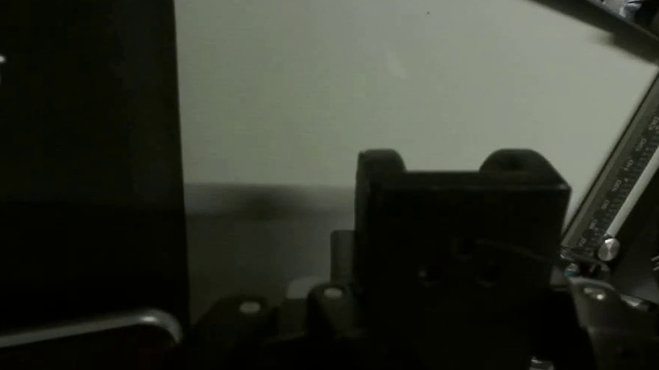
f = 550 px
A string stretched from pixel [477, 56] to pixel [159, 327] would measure 6.2 inches.
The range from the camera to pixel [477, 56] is 8.3 inches.
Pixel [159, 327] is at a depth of 7.8 inches.
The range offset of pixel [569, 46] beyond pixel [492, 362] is 3.0 inches.
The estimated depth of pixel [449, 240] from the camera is 5.0 inches.
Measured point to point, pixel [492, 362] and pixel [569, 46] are 5.4 inches apart.
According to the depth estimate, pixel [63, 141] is 6.8 inches from the camera.
